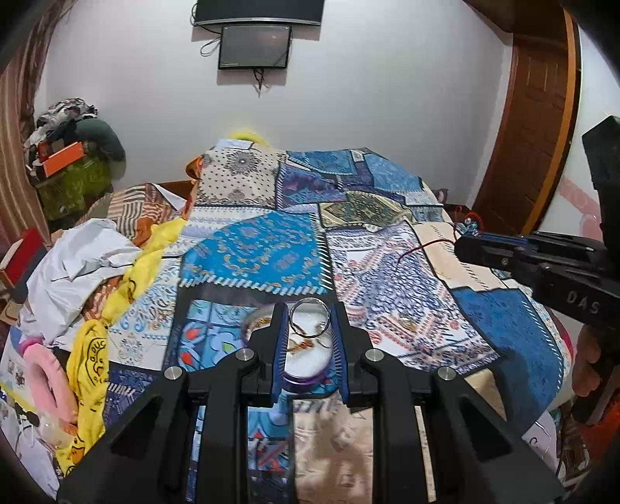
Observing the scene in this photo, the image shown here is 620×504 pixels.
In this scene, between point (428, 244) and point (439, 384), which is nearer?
point (439, 384)

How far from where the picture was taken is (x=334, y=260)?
1.235 feet

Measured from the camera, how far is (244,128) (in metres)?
1.32

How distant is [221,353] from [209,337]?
26 mm

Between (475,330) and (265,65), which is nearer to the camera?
(475,330)

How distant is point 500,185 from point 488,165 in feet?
0.82

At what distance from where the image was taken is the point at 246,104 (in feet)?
4.00

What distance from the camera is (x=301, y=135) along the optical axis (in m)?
1.42

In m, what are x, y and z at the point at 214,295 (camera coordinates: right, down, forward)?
(-0.124, 0.059, 0.288)

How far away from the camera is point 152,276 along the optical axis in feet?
1.23

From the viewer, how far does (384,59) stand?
3.714 feet

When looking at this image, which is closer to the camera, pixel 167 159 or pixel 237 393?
pixel 237 393

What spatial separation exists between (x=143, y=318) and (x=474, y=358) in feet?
1.35

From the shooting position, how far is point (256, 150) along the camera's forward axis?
70.7 cm

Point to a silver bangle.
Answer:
[310,316]

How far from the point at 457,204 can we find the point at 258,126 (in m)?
1.98

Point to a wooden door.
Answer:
[534, 128]

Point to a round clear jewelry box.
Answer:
[306,362]

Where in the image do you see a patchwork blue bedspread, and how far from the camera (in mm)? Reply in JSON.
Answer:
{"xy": [387, 240], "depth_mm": 391}

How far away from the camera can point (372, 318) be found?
0.831 ft

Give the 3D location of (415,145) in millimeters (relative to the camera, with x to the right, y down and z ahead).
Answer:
(812, -803, 1588)
